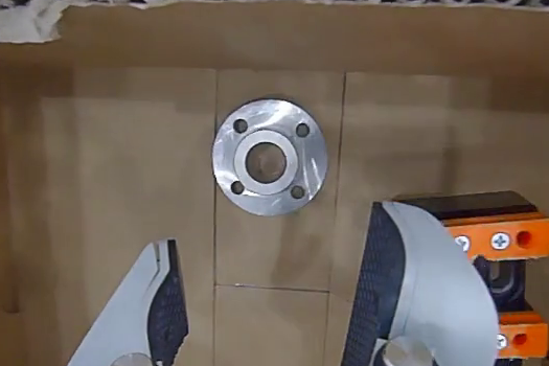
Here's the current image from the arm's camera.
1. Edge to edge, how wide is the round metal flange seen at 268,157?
5.7 centimetres
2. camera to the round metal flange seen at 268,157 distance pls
25.6 centimetres
